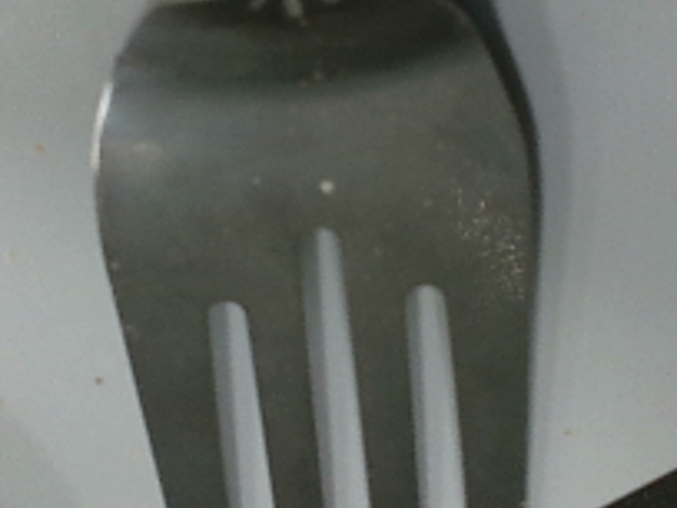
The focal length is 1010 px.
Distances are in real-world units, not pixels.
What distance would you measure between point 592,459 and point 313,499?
0.033 meters

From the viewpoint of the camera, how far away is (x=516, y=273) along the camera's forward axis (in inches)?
4.01

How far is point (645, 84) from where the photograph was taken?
95 mm

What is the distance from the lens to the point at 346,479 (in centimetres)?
12.1

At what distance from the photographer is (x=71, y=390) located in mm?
114

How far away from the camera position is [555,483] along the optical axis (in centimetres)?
12.2

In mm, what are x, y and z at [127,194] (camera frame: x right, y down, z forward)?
(-20, -6, 96)

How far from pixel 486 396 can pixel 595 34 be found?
0.134 feet

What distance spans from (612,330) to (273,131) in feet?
0.145

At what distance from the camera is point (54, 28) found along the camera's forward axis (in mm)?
92

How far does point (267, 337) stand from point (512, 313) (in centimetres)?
2.6

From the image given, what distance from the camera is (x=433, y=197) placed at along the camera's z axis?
97 mm

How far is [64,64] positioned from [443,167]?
3.6cm

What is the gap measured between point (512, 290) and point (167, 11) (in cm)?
4.4

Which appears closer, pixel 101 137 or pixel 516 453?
pixel 101 137

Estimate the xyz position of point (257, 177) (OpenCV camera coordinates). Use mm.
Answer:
(-8, -7, 95)

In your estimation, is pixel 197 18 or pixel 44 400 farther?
pixel 44 400

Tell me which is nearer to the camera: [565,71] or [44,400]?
[565,71]

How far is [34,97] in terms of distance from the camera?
9.6 centimetres

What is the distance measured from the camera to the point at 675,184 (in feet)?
0.330

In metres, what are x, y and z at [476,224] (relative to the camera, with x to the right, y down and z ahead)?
(0.013, -0.003, 0.098)
